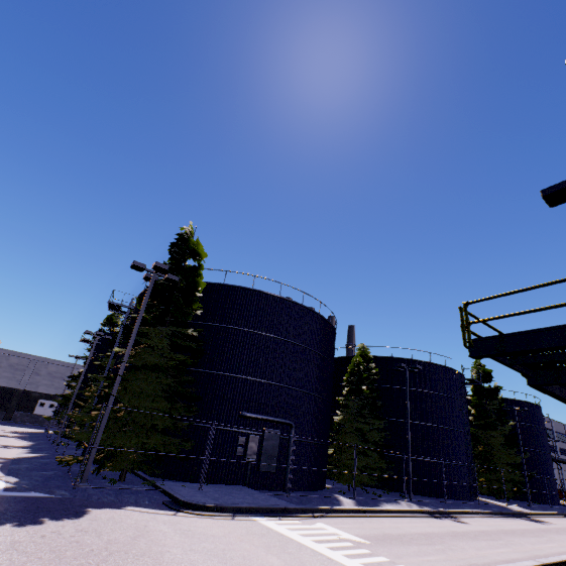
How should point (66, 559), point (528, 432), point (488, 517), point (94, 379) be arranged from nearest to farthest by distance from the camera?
point (66, 559), point (488, 517), point (94, 379), point (528, 432)

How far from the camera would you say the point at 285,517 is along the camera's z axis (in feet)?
43.0

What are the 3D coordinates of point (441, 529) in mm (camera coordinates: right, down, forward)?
(7624, 11920, 15131)

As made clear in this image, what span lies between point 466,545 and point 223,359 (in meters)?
14.9

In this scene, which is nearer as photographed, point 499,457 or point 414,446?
point 414,446

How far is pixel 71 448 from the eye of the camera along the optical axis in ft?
87.0

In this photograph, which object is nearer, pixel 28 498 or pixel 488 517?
pixel 28 498

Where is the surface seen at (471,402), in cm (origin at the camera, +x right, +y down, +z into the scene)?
(2661, 1703, 4477)

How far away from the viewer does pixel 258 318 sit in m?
22.4

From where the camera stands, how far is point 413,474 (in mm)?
28730

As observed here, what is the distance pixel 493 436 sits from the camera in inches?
1523

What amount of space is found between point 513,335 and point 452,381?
32033 millimetres

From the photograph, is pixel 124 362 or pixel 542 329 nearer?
pixel 542 329

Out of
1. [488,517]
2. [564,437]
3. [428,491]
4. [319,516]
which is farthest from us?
[564,437]

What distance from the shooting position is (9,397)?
186 ft

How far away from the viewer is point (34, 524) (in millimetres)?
8336

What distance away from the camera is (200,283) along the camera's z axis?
1928 centimetres

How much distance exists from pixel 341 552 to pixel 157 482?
9633mm

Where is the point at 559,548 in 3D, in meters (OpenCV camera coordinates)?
(12.82, 12.38, 14.50)

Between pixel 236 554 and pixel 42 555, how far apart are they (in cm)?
431

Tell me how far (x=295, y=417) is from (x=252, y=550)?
12.8m

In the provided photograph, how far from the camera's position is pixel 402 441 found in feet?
98.4

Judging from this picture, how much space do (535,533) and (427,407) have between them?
1393 centimetres
